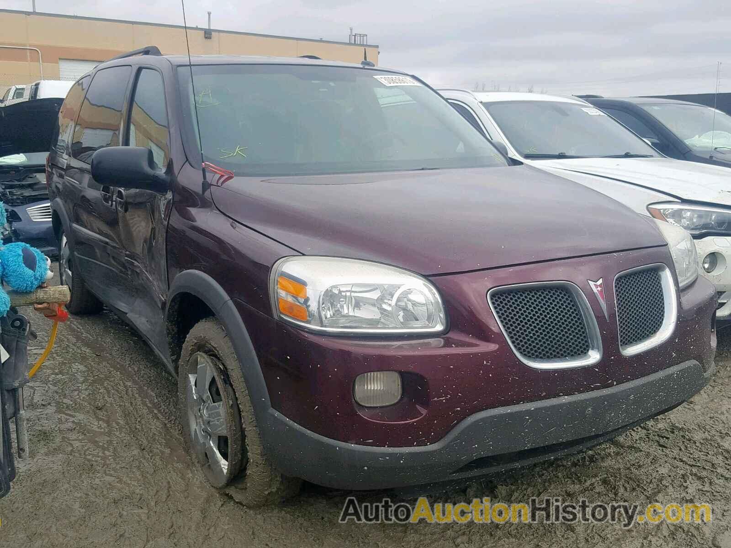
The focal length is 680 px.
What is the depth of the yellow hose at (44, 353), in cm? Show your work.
Endpoints: (58, 321), (30, 379)
Real size ~ 29.6 cm
Apparent size = sqrt((58 - 30)**2 + (379 - 321)**2) = 64 px
Depth = focal length * real size / apparent size = 680 * 29.6 / 64 = 314.5 cm
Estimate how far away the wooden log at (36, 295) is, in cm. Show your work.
Endpoints: (9, 298), (70, 294)
Real size ~ 22.6 cm
Apparent size = sqrt((70 - 9)**2 + (298 - 294)**2) = 61 px
Depth = focal length * real size / apparent size = 680 * 22.6 / 61 = 251.9 cm
